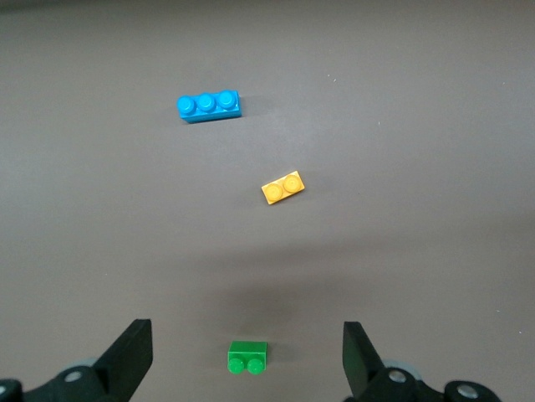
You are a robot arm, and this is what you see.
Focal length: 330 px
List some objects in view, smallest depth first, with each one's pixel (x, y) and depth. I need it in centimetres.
- blue toy brick: [225, 104]; 49.2 cm
- yellow toy brick: [291, 183]; 50.4 cm
- green toy brick: [252, 356]; 52.5 cm

